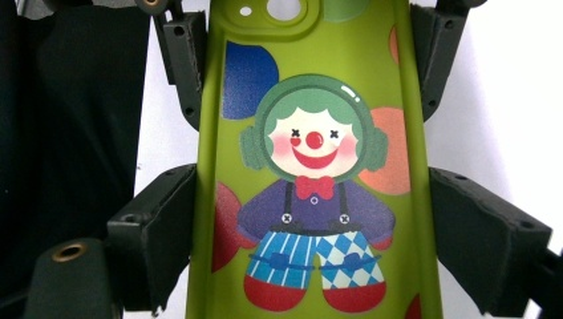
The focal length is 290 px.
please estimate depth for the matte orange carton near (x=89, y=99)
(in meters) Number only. Not in view
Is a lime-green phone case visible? Yep
